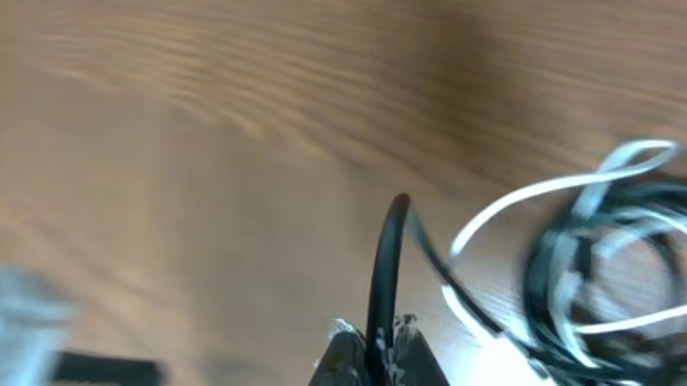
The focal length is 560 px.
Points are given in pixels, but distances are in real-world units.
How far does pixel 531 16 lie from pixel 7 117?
0.701 m

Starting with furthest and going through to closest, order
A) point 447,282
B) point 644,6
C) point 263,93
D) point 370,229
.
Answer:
1. point 263,93
2. point 370,229
3. point 447,282
4. point 644,6

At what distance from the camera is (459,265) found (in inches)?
14.19

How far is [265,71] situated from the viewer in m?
0.464

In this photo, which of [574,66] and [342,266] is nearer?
[574,66]

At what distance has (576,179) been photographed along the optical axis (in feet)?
1.031

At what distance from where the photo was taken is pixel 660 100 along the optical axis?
287 mm

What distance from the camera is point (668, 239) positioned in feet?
0.937

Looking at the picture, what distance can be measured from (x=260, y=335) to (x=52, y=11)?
491 mm

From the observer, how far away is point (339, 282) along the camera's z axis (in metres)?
0.420

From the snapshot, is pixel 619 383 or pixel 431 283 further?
pixel 431 283

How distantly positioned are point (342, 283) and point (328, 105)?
0.135 meters

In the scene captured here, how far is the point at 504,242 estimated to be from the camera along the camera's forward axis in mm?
341

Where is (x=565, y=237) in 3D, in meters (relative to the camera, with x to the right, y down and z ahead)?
(0.129, 0.026, 0.317)

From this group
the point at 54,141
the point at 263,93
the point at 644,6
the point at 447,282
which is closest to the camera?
the point at 644,6

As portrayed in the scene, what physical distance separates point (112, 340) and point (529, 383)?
0.450 meters

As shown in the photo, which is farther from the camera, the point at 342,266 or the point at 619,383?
the point at 342,266

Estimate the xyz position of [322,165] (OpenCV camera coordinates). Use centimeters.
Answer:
(-1.6, -2.1, 42.8)

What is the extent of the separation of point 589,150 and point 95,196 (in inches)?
20.47

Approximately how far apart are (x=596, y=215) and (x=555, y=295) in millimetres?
52

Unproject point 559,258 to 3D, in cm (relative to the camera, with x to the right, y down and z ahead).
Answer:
(12.5, 3.8, 31.7)

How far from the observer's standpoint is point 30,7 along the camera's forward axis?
2.348 feet

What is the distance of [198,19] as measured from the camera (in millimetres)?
517
